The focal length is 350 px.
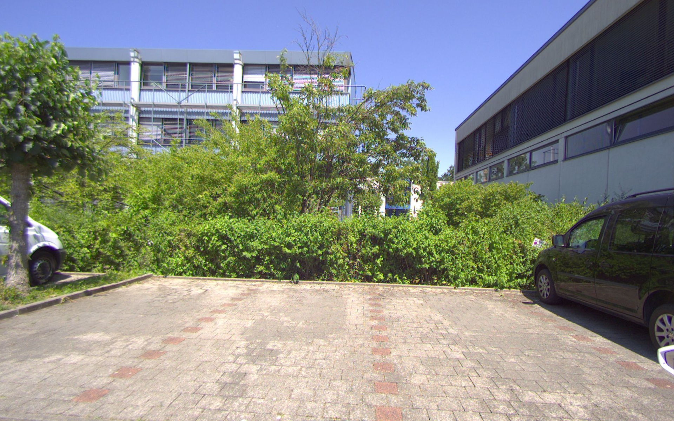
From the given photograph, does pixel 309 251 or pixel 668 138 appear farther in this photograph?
pixel 668 138

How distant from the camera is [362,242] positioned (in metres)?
7.64

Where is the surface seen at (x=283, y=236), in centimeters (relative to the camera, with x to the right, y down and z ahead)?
(-119, 48, 740)

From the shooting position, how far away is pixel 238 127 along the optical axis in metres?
8.62

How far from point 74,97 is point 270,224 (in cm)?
401

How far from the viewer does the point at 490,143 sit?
2309 cm

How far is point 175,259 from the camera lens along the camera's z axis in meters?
7.82

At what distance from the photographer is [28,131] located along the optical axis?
189 inches

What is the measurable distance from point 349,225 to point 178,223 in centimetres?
409

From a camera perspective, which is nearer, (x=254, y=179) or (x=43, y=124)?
(x=43, y=124)

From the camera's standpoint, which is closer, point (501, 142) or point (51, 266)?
point (51, 266)

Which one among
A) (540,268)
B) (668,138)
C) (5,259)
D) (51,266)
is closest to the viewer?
(5,259)

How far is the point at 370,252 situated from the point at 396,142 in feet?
16.0

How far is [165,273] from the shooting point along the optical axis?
767 cm

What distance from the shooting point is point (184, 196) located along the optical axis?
28.6 ft

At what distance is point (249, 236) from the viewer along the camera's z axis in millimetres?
7686

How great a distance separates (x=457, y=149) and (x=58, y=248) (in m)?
30.0

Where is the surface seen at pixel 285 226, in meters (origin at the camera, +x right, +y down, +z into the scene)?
(-1.18, 0.29, 7.60)

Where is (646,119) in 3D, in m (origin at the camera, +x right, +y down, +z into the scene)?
(11.20, -3.28, 12.62)

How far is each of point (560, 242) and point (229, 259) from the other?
6.57 m

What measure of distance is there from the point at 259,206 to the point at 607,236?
22.1 ft

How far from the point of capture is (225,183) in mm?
8414

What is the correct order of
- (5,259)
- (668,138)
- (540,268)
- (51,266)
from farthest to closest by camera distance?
(668,138) → (51,266) → (540,268) → (5,259)
